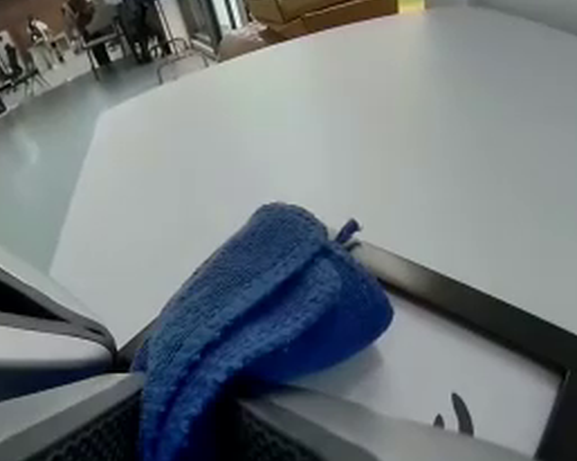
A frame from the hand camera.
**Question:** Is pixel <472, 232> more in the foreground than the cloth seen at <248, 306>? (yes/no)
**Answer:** no

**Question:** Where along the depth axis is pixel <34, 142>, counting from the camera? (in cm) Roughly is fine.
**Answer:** About 236 cm from the camera.

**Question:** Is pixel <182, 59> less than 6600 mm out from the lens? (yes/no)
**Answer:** yes

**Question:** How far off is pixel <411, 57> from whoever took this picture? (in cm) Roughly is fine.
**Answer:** Depth: 34 cm.

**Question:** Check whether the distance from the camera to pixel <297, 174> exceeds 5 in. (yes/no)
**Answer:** yes

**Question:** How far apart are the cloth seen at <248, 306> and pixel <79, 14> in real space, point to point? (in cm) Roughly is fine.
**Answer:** About 452 cm apart.

